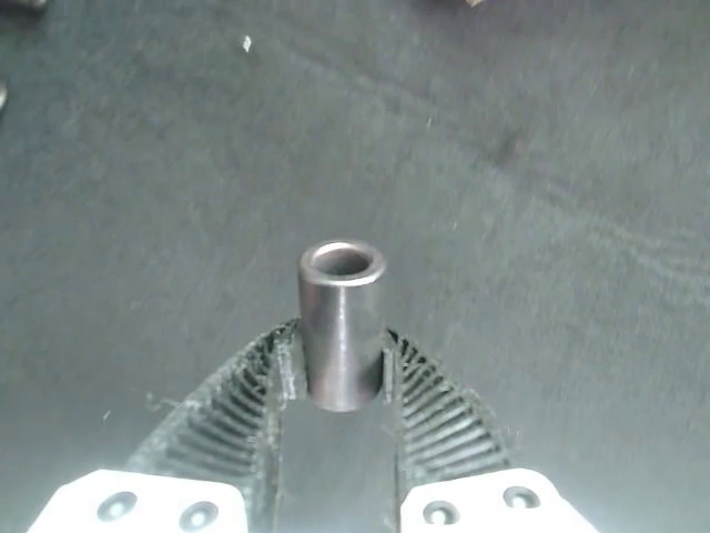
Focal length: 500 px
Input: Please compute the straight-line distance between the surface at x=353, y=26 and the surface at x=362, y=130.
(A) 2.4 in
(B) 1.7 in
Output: (B)
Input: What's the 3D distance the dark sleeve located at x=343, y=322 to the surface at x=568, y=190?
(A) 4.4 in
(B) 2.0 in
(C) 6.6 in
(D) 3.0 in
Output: (C)
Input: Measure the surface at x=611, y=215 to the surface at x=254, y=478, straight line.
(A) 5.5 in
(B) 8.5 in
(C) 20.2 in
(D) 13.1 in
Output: (B)
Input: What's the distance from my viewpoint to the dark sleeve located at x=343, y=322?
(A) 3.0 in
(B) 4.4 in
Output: (B)
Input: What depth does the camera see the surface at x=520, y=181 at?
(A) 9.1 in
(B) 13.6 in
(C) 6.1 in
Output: (A)
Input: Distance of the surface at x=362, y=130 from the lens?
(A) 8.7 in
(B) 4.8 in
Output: (A)
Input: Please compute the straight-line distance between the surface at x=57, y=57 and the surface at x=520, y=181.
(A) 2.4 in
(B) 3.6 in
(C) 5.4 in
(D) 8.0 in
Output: (D)
